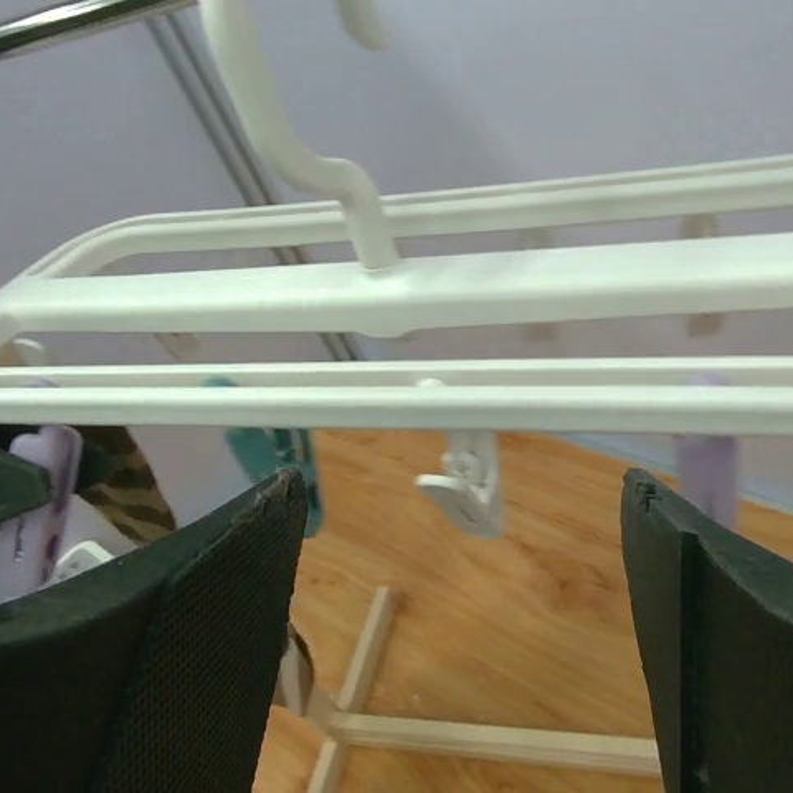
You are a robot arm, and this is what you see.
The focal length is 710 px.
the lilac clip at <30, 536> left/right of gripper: left
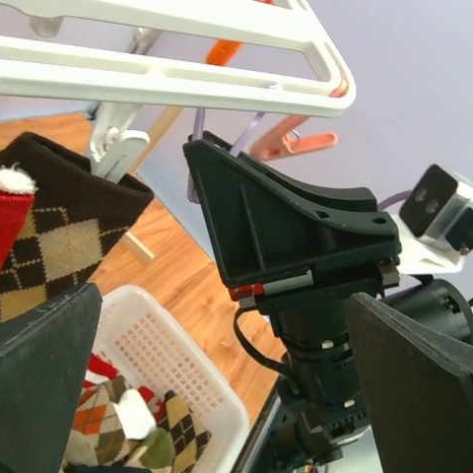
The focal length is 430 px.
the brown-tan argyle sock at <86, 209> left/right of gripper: left
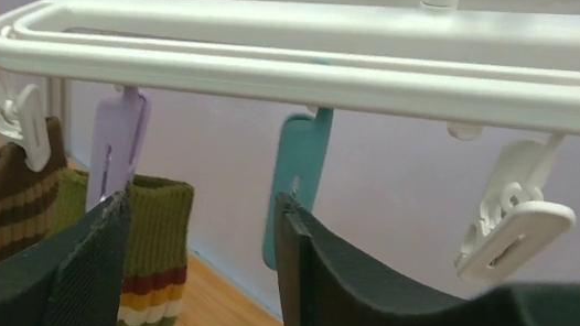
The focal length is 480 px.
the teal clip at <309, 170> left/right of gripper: right
